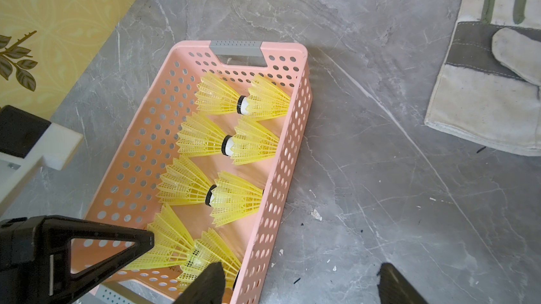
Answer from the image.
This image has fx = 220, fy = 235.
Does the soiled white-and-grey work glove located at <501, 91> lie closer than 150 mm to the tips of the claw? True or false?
false
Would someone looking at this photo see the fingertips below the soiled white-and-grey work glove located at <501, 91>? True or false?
true
